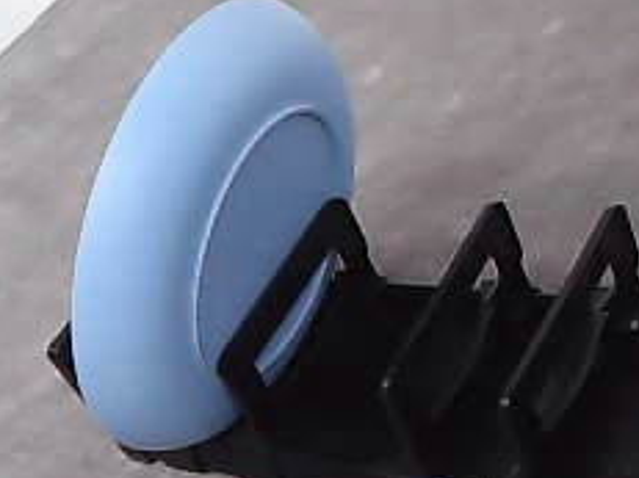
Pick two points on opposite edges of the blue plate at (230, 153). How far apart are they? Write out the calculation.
Actual span ≈ 18.3 cm
Edges: (99, 422), (305, 21)
Span in the image = √((305 - 99)² + (422 - 21)²) = 451 px
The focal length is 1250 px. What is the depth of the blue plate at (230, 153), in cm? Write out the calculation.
Depth = focal length × actual span / span in the image = 1250 × 18.3 / 451 = 50.7 cm
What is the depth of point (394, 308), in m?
0.597
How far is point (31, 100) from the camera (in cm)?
97.8
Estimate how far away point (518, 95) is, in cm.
69.5
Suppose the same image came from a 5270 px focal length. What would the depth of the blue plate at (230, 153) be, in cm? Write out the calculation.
Depth = focal length × actual span / span in the image = 5270 × 18.3 / 451 = 213.8 cm
